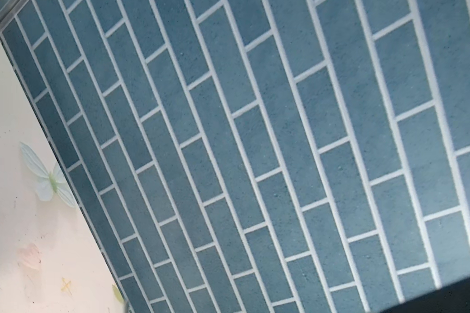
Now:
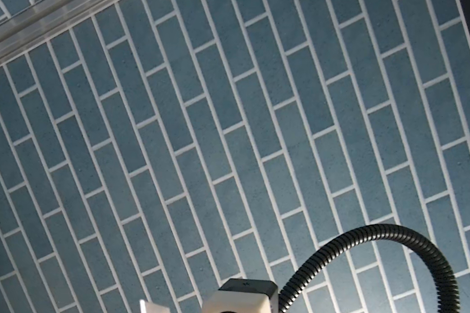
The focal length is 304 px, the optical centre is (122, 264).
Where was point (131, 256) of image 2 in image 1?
[243, 157]
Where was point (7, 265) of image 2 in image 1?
[106, 178]
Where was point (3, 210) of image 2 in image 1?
[99, 118]
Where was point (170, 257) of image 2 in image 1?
[295, 154]
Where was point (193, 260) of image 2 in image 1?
[327, 156]
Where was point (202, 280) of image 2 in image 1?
[339, 182]
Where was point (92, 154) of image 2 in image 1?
[196, 28]
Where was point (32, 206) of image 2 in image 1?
[128, 109]
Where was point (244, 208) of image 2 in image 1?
[424, 71]
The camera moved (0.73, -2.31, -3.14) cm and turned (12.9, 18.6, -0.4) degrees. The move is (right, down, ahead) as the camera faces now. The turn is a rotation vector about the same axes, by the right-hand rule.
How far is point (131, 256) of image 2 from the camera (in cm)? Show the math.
In image 1: (243, 157)
Lens distortion: small, but non-square pixels can throw off triangulation
Estimated depth ≈ 53.3 cm
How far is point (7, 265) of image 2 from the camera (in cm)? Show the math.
In image 1: (106, 178)
Lens distortion: small, but non-square pixels can throw off triangulation
Estimated depth ≈ 55.7 cm
